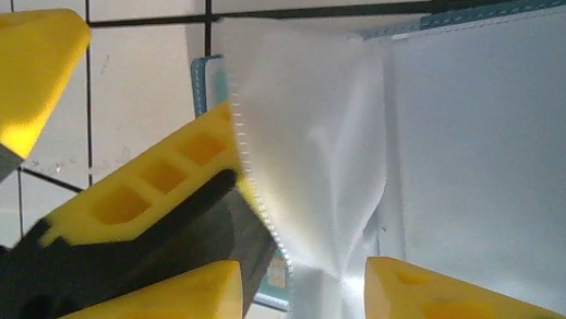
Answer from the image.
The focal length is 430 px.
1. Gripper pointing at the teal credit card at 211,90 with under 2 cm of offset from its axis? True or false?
False.
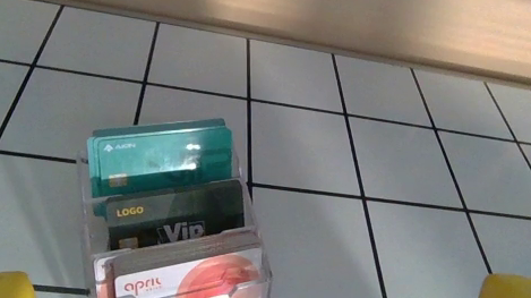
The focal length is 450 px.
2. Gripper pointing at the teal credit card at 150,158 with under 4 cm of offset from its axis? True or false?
False.
